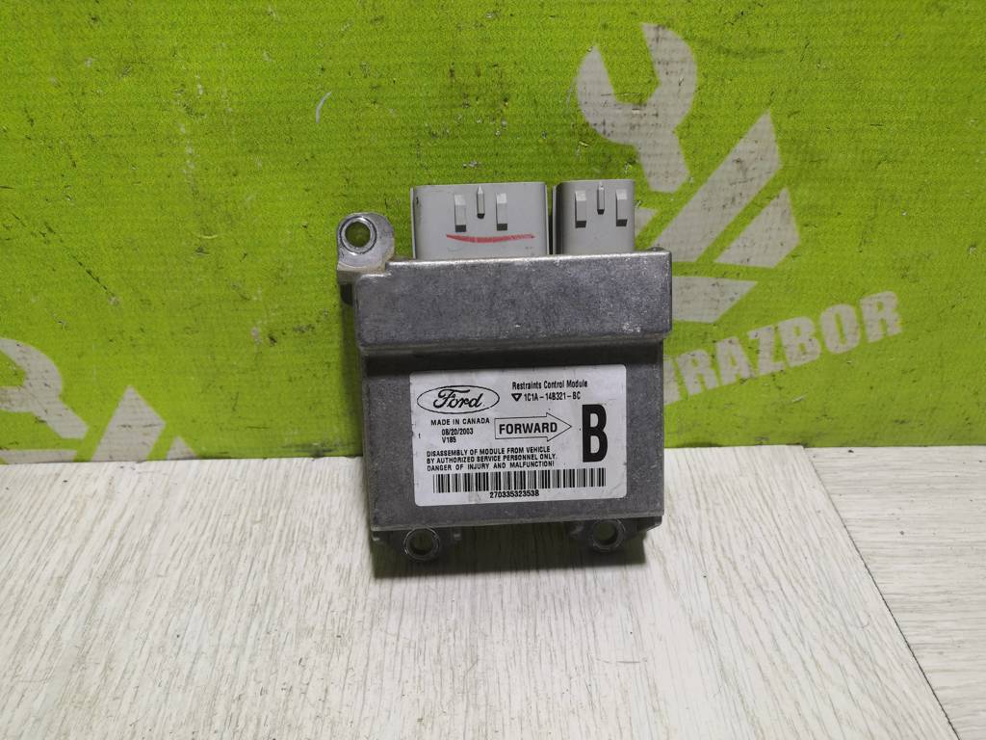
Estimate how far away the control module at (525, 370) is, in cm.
27.2
